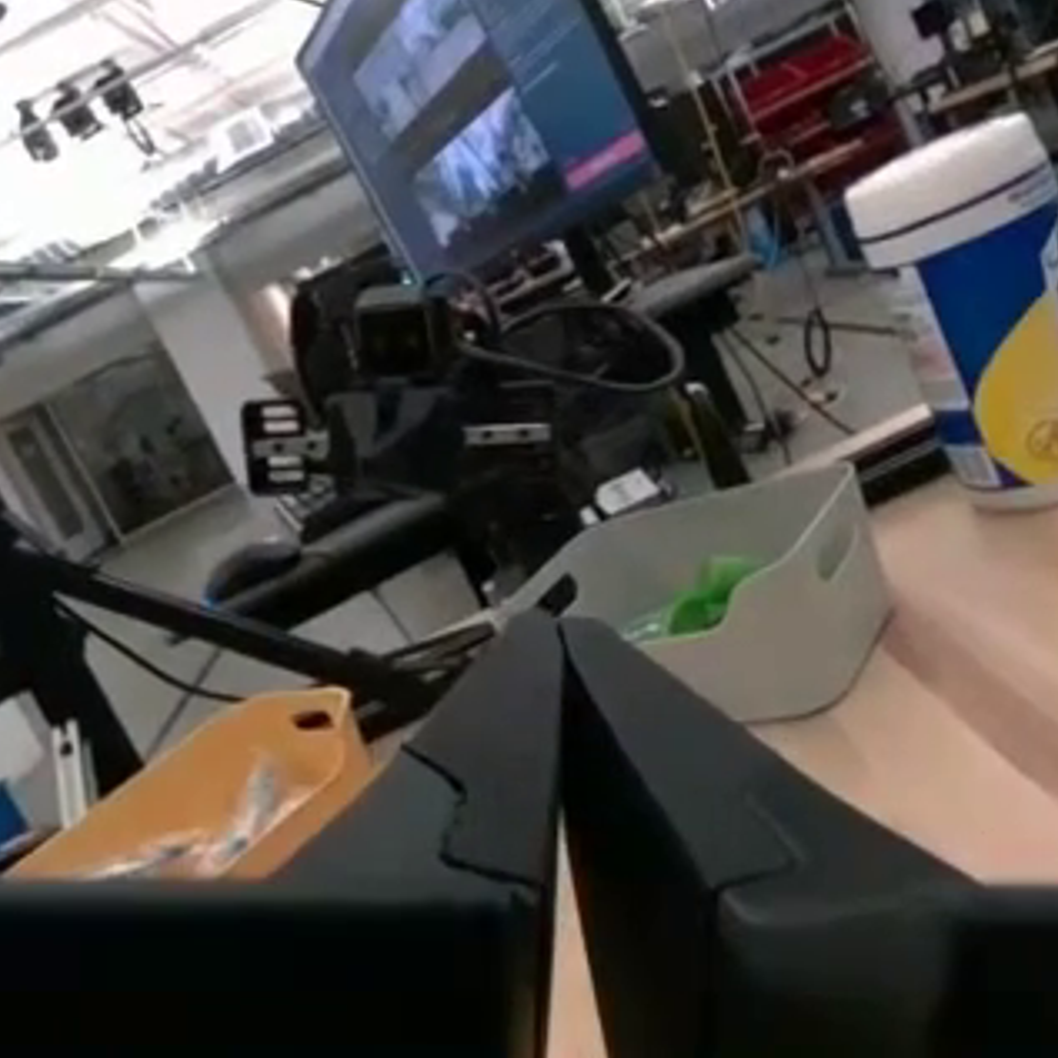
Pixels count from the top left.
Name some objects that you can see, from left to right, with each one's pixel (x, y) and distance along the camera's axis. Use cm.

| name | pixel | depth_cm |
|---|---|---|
| orange plastic bin | [318, 759] | 68.8 |
| green object | [699, 609] | 60.0 |
| white plastic bin | [792, 639] | 52.5 |

